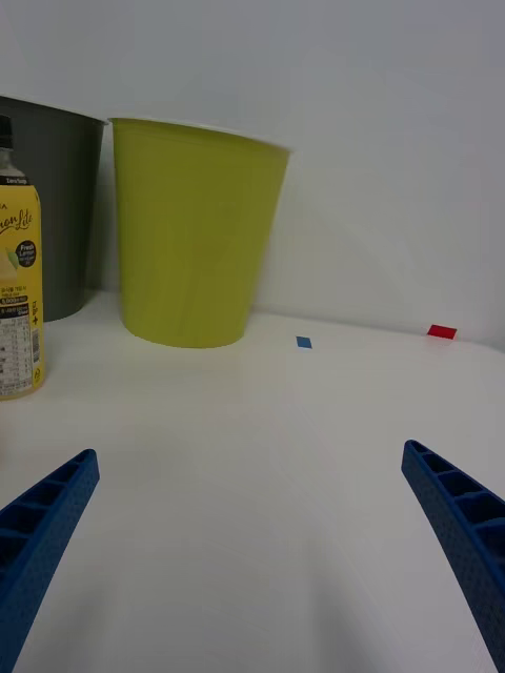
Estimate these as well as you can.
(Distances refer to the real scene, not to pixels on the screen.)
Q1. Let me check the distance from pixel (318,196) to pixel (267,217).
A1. That's roughly 0.15 metres.

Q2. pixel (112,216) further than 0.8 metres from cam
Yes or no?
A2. No

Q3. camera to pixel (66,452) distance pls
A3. 0.28 metres.

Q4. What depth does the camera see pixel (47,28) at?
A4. It's roughly 0.48 metres from the lens.

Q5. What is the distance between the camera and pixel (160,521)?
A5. It's about 0.24 metres away.

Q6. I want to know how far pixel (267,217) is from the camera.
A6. I'd estimate 0.46 metres.

